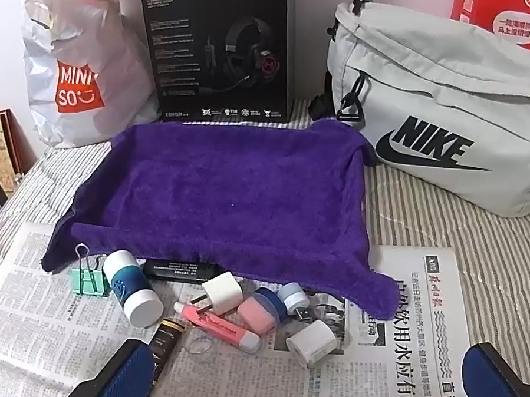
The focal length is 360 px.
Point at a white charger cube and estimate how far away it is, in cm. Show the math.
Pixel: (312, 343)
Endpoints: (294, 356), (329, 328)
Size in pixels = sqrt((329 - 294)^2 + (356 - 328)^2) = 45 px
Actual size ≈ 3.6 cm
Distance from the camera = focal length * actual size / size in pixels = 360 * 3.6 / 45 = 28.8 cm
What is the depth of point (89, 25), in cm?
35.3
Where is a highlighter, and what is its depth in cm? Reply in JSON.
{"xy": [216, 323], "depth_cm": 30.1}
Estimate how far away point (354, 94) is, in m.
0.410
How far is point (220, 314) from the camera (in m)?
0.314
